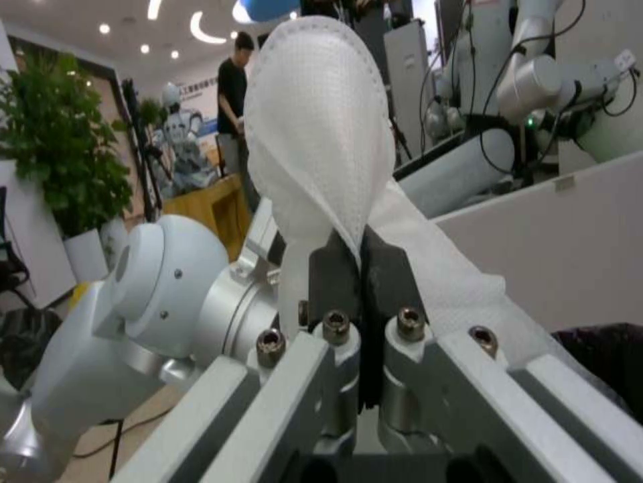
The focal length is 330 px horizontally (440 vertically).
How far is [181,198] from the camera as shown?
2.380 m

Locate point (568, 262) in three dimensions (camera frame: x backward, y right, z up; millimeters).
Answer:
(-792, 601, -38)

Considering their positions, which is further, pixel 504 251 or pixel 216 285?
pixel 504 251

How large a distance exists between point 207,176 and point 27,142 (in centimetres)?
157.3

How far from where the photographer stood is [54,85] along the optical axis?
3067 millimetres

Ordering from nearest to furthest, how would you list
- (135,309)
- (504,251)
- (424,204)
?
(135,309) < (504,251) < (424,204)

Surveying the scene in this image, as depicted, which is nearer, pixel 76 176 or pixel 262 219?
pixel 262 219

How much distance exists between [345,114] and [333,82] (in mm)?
11

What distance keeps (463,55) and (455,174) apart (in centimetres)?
34.6

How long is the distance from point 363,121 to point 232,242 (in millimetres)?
2734

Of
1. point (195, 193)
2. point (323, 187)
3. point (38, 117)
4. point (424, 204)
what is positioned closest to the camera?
point (323, 187)

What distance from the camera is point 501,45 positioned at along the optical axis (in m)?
1.073

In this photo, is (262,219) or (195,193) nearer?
(262,219)

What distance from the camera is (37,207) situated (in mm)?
2710

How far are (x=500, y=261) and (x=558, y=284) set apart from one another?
16.0 centimetres

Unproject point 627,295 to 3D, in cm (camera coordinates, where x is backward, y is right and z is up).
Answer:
(-81.3, 76.1, -10.1)

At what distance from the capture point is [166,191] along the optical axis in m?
2.683

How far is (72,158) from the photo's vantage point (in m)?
2.936

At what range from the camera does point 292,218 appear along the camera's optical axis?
0.147m

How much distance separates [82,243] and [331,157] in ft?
12.125

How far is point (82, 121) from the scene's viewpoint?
10.559ft

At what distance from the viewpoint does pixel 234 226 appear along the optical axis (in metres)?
2.828

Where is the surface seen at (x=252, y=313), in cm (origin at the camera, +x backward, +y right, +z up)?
(-26.5, -5.7, -4.4)
